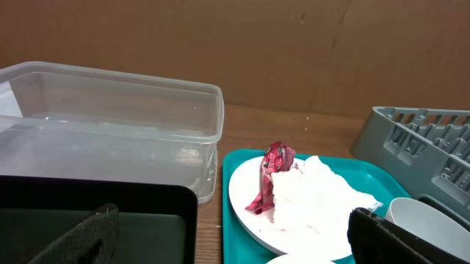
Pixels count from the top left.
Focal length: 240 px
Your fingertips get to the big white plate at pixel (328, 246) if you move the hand 111 millimeters right, 174 millimeters down and 123 millimeters forward.
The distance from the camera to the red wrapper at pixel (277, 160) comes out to 366 millimeters.
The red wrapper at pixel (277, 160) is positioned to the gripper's right.
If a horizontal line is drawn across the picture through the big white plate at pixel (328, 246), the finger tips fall above it.
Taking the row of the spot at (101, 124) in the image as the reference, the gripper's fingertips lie below it.
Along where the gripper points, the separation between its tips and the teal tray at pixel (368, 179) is 275 millimeters.
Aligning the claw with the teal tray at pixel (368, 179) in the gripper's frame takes 237 millimeters right and 190 millimeters down.
